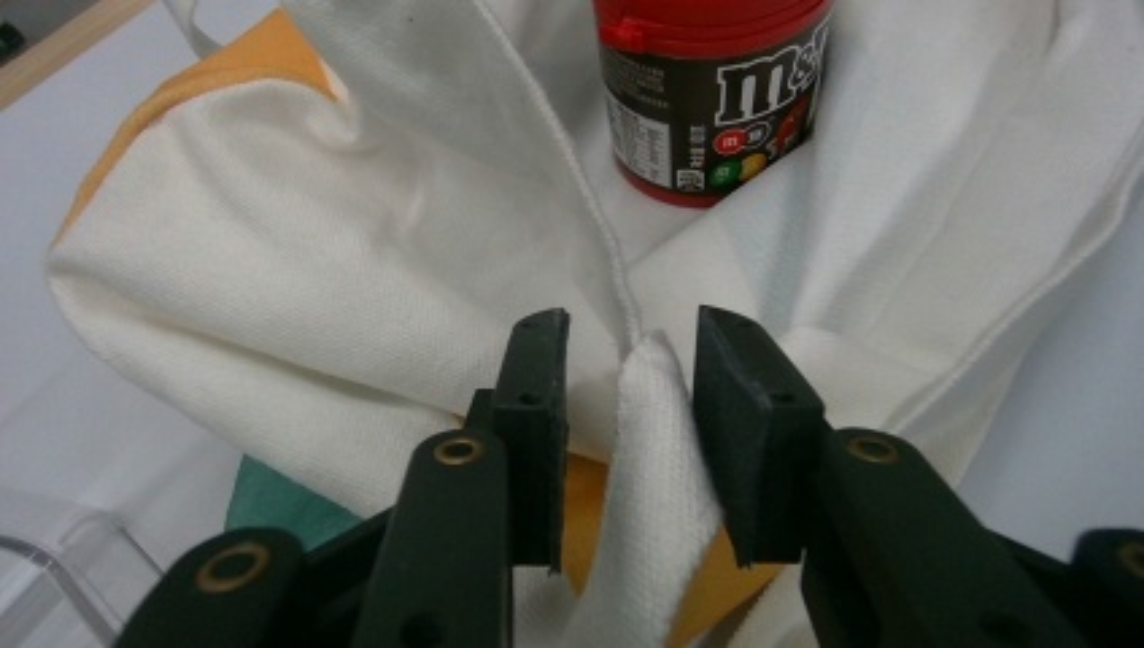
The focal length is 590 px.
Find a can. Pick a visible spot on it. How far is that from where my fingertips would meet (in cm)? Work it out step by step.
Where the fingertips would meet: at (622, 362), depth ≈ 11.4 cm
Can: at (708, 60), depth ≈ 14.2 cm
Forward = object depth - fingertip depth = 14.2 - 11.4 = 2.8 cm
Right of the fingertips ≈ 2.3 cm
Down from the fingertips ≈ -7.2 cm
Straight-line distance = √(forward² + right² + down²) = √(2.8² + 2.3² + (-7.2)²) = 8.1 cm
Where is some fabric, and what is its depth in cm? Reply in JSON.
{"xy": [322, 228], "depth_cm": 9.9}
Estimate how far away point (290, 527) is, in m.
0.14
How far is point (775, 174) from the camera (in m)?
0.17
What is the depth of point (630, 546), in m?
0.07
